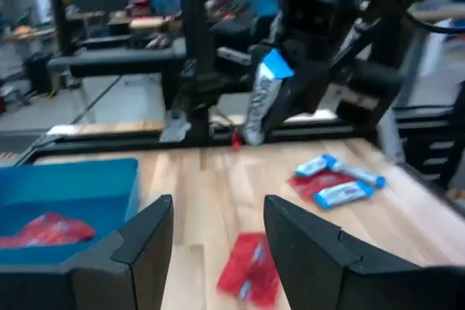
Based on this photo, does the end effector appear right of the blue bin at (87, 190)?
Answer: Yes
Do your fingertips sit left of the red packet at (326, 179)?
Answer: Yes
